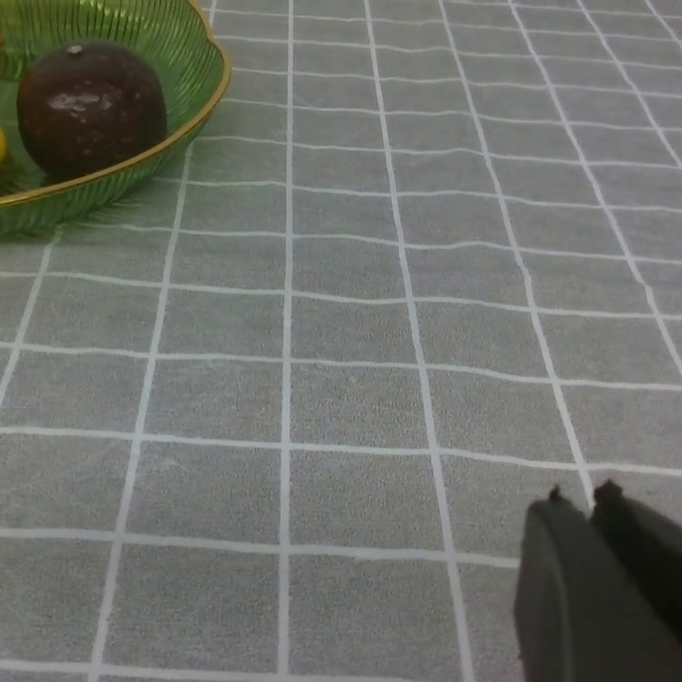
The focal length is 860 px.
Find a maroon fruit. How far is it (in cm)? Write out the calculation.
Pixel: (92, 102)
Edge pixels: (19, 130), (158, 79)
Apparent size = sqrt((158 - 19)^2 + (130 - 79)^2) = 148 px
Actual size ≈ 6.3 cm
Depth = focal length * actual size / apparent size = 860 * 6.3 / 148 = 36.6 cm
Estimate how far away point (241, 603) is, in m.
0.24
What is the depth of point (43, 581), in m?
0.24
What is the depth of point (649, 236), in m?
0.39
